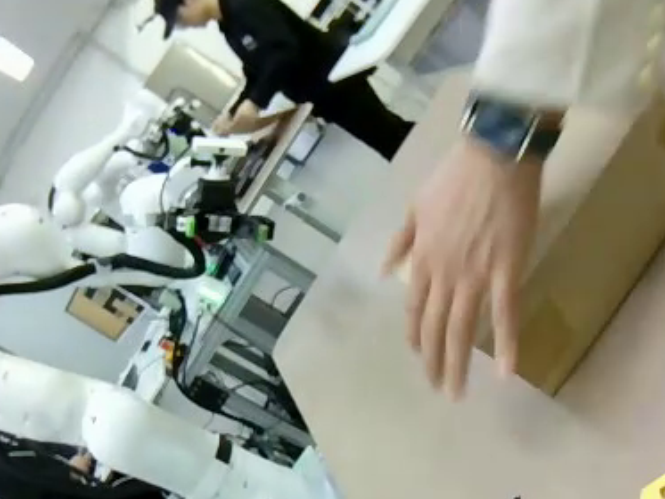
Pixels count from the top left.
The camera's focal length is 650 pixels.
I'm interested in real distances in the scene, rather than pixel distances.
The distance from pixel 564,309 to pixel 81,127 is 581.7 cm.
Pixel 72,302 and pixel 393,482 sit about 281.6 cm from each other.
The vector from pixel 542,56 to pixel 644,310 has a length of 20.6 cm.
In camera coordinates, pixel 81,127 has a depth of 560.4 cm.
